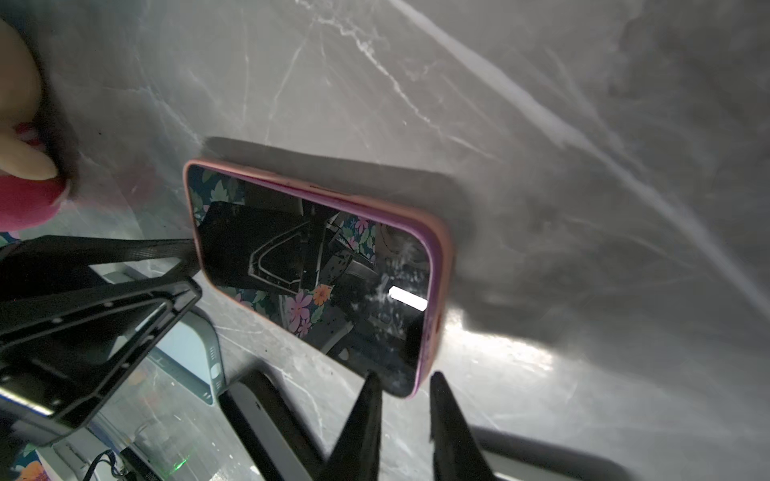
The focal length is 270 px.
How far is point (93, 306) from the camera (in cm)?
12.1
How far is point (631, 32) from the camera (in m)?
0.066
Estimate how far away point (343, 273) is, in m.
0.107
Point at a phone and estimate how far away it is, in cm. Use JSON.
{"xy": [338, 264], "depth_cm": 10.7}
